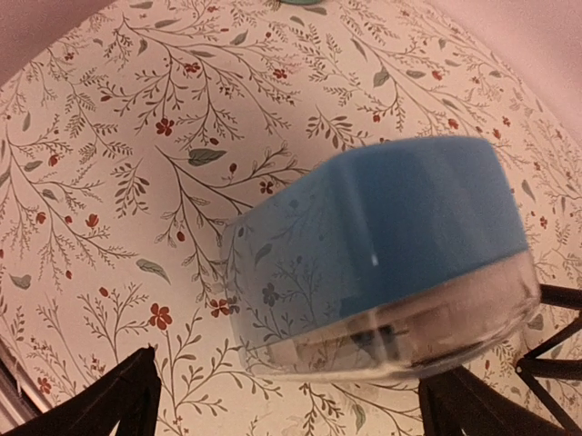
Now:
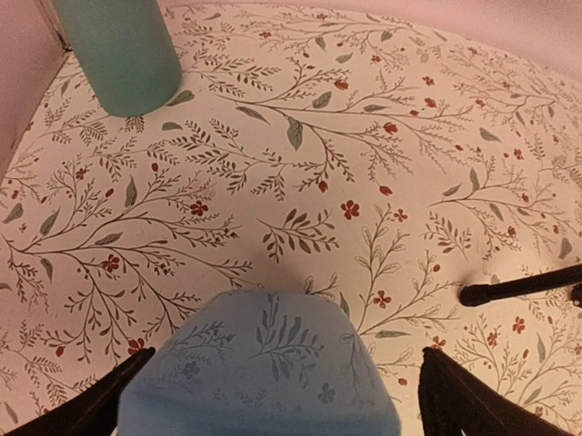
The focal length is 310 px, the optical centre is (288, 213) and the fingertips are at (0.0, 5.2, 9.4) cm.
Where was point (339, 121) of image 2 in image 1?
[418, 93]
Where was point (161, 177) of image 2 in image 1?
[268, 42]
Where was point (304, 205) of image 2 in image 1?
[354, 119]
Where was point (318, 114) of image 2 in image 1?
[406, 79]
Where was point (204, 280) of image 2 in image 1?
[249, 114]
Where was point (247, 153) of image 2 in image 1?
[339, 66]
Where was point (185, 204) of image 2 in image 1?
[273, 66]
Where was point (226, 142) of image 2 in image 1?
[329, 51]
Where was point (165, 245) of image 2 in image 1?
[239, 79]
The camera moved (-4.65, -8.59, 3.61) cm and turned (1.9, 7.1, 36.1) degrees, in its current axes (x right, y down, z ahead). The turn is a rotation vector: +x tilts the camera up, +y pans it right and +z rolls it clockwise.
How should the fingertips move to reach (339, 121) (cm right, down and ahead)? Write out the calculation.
In image 1: (418, 93)
Lens distortion: too large to triangulate
Estimated depth ≈ 29.6 cm
Right of the camera ≈ 5.1 cm
Down from the camera ≈ -9.2 cm
From the fingertips = (right, down, depth) - fingertips = (5.1, -9.2, 29.6) - (0.0, 5.2, 9.4) = (5.1, -14.4, 20.2) cm
Between the fingers? no
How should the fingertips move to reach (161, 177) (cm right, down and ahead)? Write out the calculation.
In image 1: (268, 42)
Lens distortion: too large to triangulate
Estimated depth ≈ 26.5 cm
Right of the camera ≈ -11.6 cm
Down from the camera ≈ -3.3 cm
From the fingertips = (right, down, depth) - fingertips = (-11.6, -3.3, 26.5) - (0.0, 5.2, 9.4) = (-11.6, -8.5, 17.1) cm
Between the fingers? no
